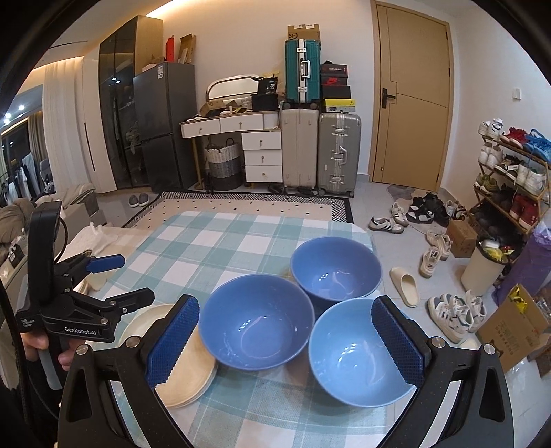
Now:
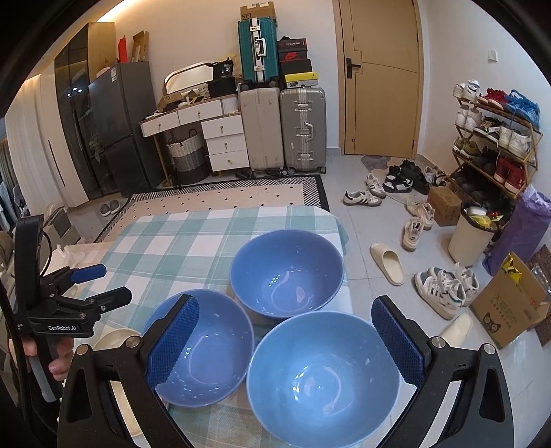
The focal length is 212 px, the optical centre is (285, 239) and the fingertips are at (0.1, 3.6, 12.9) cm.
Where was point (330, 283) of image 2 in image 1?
[368, 284]
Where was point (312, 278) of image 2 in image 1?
[353, 280]
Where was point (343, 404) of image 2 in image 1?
[377, 377]
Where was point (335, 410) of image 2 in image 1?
[371, 382]
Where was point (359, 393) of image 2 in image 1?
[389, 370]
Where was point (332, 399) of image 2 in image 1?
[368, 374]
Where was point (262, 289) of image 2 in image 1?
[312, 283]
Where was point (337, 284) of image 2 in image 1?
[373, 286]
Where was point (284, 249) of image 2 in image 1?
[331, 253]
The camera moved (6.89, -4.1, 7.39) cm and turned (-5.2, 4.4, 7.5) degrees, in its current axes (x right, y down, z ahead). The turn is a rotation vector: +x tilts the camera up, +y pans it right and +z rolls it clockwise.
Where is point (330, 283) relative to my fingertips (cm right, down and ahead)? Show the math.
Same point in image 1: (368, 284)
Lens distortion: small
Corrected for the turn = (368, 284) rotated by (5.2, -4.4, -7.5) degrees = (353, 254)
Parallax in y = 254 - 283 = -29 px
Pixels from centre = 254 - 239 = 15 px
Depth = (focal length * move down - pixels from centre * move ahead) / parallax = (212 * (-4.1) - 15 * 7.39) / (-29) = (-869.2 - 110.85) / (-29) = -980.05 / (-29) = 33.8 cm
Right of the camera ≈ 7.4 cm
Down from the camera ≈ 7.2 cm
Offset = (right, down, depth) - fingertips = (7.4, 7.2, 33.8) - (0.1, 3.6, 12.9) = (7.3, 3.6, 20.9) cm
Between the fingers? no
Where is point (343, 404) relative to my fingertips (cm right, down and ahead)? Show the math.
Same point in image 1: (377, 377)
Lens distortion: too large to triangulate
Depth by eye ≈ 21.1 cm
Right of the camera ≈ 7.7 cm
Down from the camera ≈ 22.0 cm
Offset = (right, down, depth) - fingertips = (7.7, 22.0, 21.1) - (0.1, 3.6, 12.9) = (7.6, 18.4, 8.2) cm
Between the fingers? no
